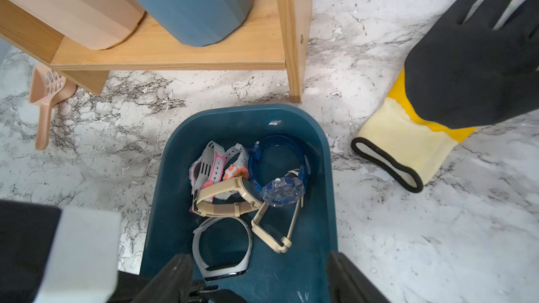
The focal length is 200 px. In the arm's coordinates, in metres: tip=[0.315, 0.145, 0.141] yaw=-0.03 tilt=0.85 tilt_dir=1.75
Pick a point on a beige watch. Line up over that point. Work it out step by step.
Beige watch: at (238, 183)
Where the gripper would land: (278, 251)
Gap right in the picture ≈ -0.039 m
Gap up in the picture ≈ 0.059 m
Picture right, in the arm's axes = (cos(yaw), sin(yaw)) = (cos(-0.03), sin(-0.03)) = (1.000, -0.030)
Picture up, in the arm's axes = (-sin(yaw), cos(yaw)) = (0.030, 1.000)
Move = gap right × picture right + gap up × picture up = -0.039 × (1.000, -0.030) + 0.059 × (0.030, 1.000) = (-0.037, 0.060) m
Target = tip + move = (0.315, 0.145) + (-0.037, 0.060) = (0.278, 0.205) m
Distance to move = √((-0.037)² + 0.060²) = 0.070 m
Lined up to begin with (within 0.02 m)? 0.070 ≥ 0.02, so no
